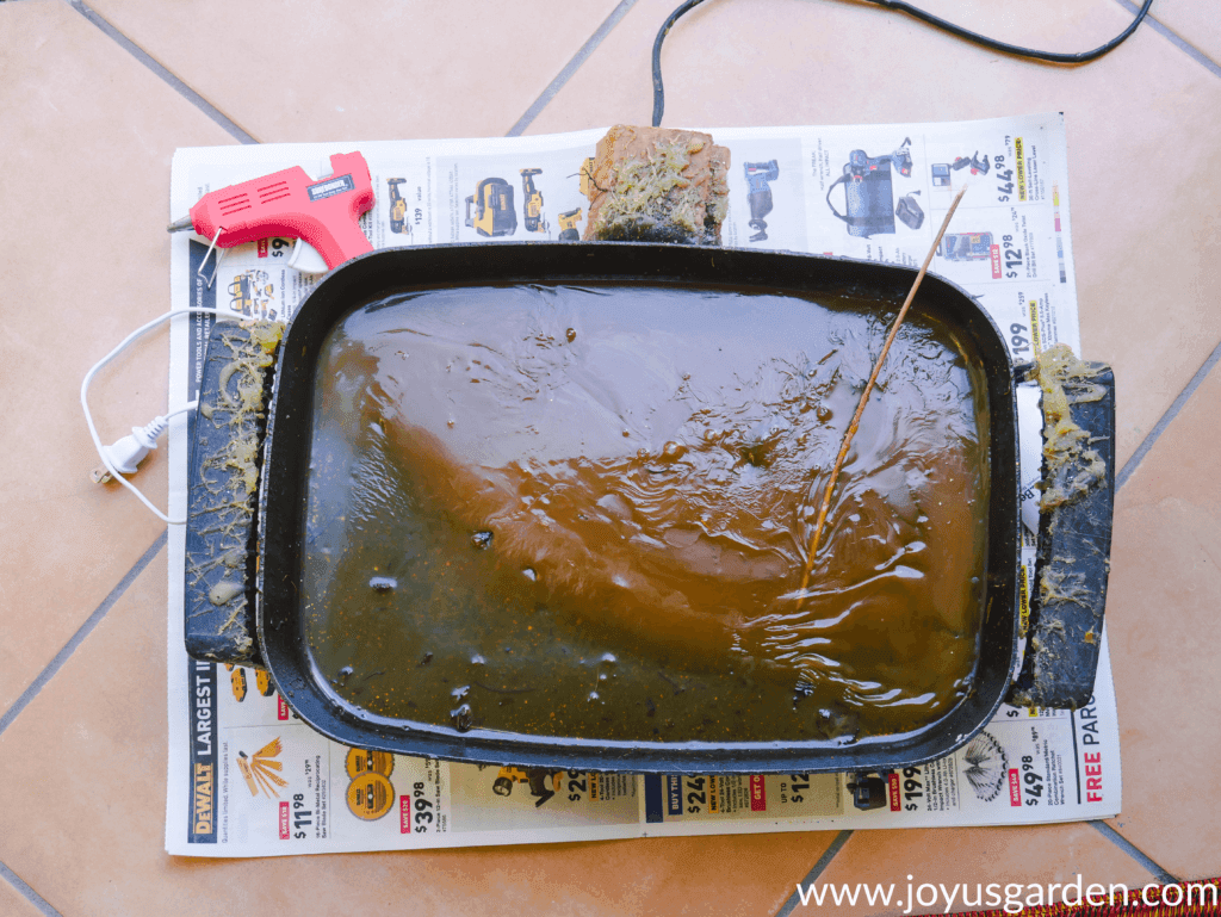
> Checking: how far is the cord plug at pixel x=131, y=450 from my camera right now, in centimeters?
53.2 centimeters
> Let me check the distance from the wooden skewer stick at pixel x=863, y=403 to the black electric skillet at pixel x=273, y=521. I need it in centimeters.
29.7 centimeters
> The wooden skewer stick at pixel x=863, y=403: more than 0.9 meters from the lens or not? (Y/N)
N
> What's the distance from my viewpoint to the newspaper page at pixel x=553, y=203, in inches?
21.6 inches
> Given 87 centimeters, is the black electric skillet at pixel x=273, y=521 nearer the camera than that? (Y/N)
Y
